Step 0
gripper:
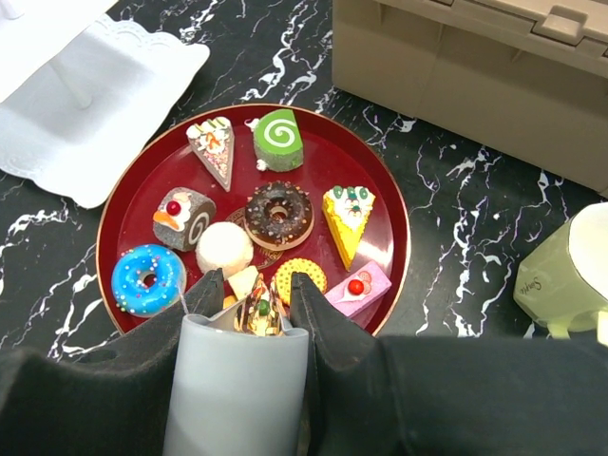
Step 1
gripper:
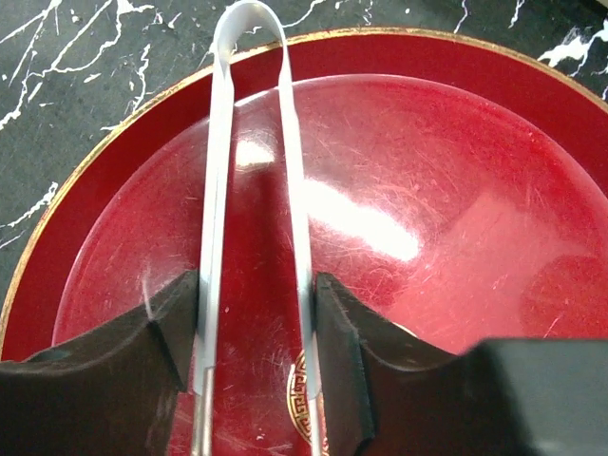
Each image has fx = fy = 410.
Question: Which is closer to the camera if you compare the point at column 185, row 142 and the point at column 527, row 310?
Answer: Closer: the point at column 185, row 142

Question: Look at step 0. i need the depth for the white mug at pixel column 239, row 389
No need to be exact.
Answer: The white mug at pixel column 239, row 389 sits about 76 mm away.

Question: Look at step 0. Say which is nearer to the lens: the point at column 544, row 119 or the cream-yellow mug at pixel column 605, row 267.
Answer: The cream-yellow mug at pixel column 605, row 267, by the look of it.

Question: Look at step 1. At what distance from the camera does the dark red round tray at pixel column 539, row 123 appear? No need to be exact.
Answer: Estimated at 180 mm.

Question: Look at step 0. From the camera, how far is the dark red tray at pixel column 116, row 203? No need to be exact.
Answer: 414 mm or so.

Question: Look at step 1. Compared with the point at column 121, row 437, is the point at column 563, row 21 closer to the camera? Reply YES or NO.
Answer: NO

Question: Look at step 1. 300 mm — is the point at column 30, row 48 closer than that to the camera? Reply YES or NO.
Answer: YES

